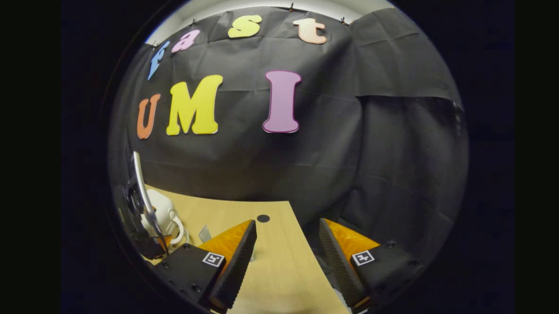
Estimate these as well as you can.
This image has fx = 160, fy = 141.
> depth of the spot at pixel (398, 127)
approx. 57.9 cm
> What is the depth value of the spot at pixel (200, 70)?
approx. 60.7 cm
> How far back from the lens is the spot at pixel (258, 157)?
approx. 73.2 cm
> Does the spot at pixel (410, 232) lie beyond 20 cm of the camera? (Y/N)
Y
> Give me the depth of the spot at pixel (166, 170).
approx. 67.9 cm
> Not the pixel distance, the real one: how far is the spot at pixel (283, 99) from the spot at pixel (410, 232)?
approx. 96.8 cm
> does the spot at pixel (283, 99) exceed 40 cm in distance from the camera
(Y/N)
Y
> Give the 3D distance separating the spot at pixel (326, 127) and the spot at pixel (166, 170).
approx. 90.0 cm
